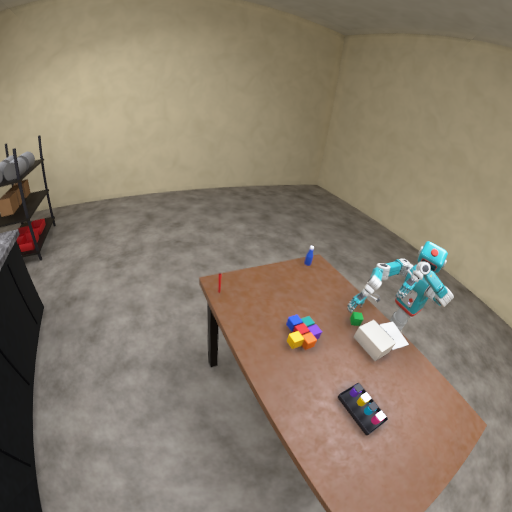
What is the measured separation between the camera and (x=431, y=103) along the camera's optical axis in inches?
125.97

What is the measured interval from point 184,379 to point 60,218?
368.6 cm

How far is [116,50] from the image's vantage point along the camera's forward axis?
9.506 feet

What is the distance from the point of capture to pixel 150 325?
2.166 metres

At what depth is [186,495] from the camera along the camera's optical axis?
1.054 metres

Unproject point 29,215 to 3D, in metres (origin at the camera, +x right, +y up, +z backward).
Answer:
(-2.798, 0.500, -2.312)

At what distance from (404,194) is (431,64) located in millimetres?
2570

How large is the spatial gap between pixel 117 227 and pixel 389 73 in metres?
5.659

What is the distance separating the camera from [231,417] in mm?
1580

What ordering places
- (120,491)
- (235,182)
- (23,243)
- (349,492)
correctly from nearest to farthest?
(349,492)
(120,491)
(23,243)
(235,182)

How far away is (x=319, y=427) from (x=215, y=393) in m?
1.120

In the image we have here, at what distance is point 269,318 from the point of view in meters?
1.287

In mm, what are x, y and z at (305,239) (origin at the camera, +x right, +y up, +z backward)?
(748, 249, -3865)

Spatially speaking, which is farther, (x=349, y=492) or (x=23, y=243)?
(x=23, y=243)

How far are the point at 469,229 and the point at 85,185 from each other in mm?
6704

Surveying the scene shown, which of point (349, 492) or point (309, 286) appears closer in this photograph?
point (349, 492)

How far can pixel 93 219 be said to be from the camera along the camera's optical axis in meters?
3.631

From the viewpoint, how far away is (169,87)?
3.721 meters

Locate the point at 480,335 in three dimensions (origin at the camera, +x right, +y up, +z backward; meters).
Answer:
(2.974, -1.053, -2.407)

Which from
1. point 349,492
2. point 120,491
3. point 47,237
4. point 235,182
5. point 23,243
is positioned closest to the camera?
point 349,492

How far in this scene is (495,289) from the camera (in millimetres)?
2811

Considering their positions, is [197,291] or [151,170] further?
[151,170]

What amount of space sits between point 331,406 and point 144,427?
1.309m
